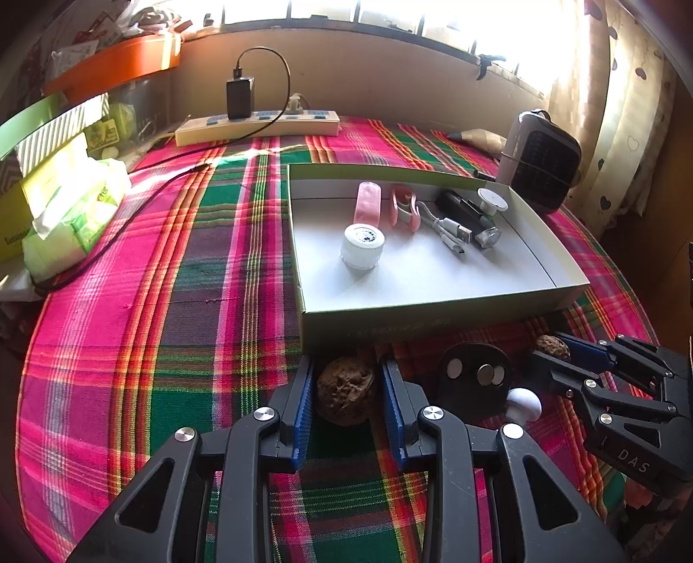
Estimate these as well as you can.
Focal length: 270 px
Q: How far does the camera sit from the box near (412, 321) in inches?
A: 5.0 inches.
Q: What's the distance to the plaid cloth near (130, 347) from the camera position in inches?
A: 4.6 inches.
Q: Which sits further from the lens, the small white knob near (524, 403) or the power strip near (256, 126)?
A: The power strip.
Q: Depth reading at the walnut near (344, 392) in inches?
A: 4.0 inches.
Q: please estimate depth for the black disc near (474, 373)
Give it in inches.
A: 4.6 inches.
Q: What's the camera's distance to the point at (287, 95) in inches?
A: 17.0 inches.
